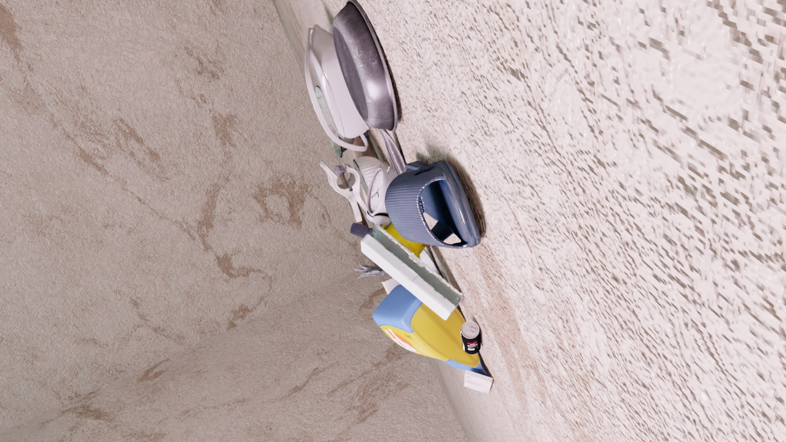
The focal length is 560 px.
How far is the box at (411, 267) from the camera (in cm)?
97.3
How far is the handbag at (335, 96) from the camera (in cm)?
104.7
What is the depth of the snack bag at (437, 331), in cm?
108.1
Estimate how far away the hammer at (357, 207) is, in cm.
136.8
